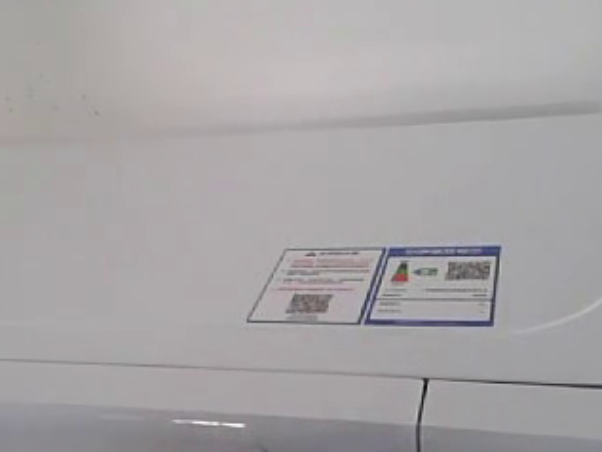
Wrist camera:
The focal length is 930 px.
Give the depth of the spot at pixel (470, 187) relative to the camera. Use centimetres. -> Roughly 47 cm.
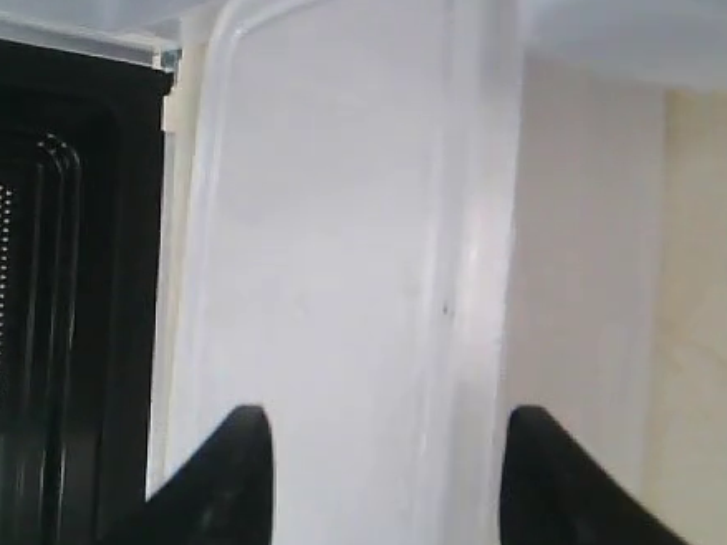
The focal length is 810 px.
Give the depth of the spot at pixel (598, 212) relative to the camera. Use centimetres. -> Roughly 20 cm.
